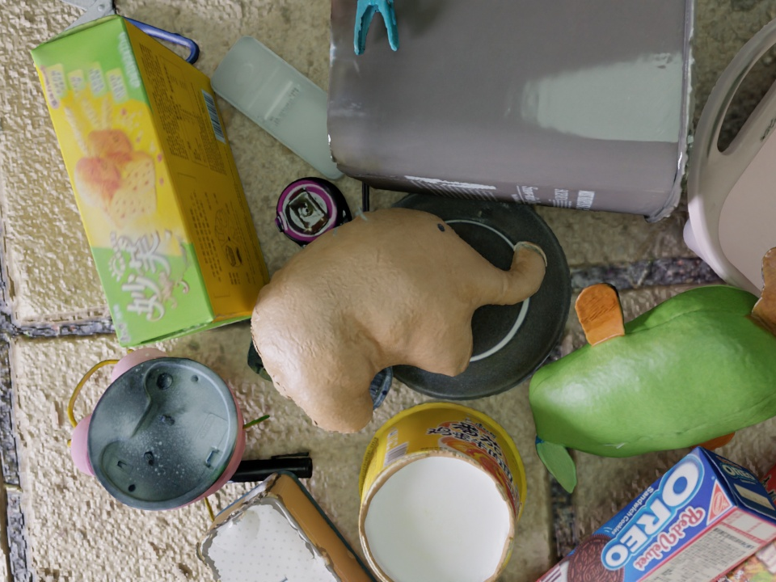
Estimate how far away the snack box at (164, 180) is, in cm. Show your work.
Edge pixels: (105, 16), (199, 331)
Physical span parallel to the image plane ≈ 24.4 cm
Apparent span = √((199 - 105)² + (331 - 16)²) = 329 px
Focal length ≈ 740 px
Distance from the camera = focal length × physical span / apparent span = 740 × 24.4 / 329 = 54.9 cm
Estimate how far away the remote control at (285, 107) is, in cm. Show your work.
Edge pixels: (213, 72), (342, 174)
Physical span parallel to the image plane ≈ 13.4 cm
Apparent span = √((342 - 213)² + (174 - 72)²) = 164 px
Distance from the camera = focal length × physical span / apparent span = 740 × 13.4 / 164 = 60.5 cm
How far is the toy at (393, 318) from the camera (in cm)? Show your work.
Edge pixels: (279, 394), (540, 247)
Physical span parallel to the image plane ≈ 22.1 cm
Apparent span = √((540 - 279)² + (394 - 247)²) = 300 px
Distance from the camera = focal length × physical span / apparent span = 740 × 22.1 / 300 = 54.5 cm
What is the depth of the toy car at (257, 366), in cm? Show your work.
Edge pixels: (247, 363), (389, 390)
Physical span parallel to the image plane ≈ 11.8 cm
Apparent span = √((389 - 247)² + (390 - 363)²) = 145 px
Distance from the camera = focal length × physical span / apparent span = 740 × 11.8 / 145 = 60.2 cm
